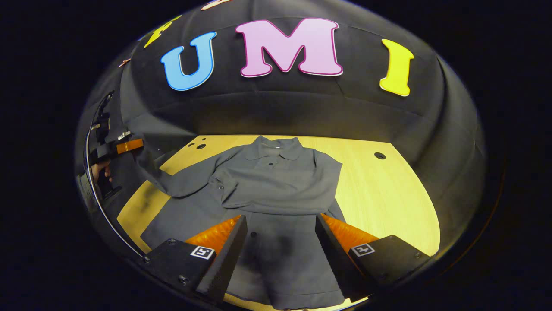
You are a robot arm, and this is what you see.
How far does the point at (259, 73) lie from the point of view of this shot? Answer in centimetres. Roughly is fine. 41 cm
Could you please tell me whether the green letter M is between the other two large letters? It is, but the M is pink.
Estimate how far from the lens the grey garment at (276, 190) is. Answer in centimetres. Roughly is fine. 36 cm
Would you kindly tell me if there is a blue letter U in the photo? Yes, there is a blue letter U near the top of the photo.
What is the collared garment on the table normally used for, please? It is normally worn as clothing on the upper body.
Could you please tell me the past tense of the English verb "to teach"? Taught
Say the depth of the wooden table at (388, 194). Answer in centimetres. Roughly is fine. 29 cm
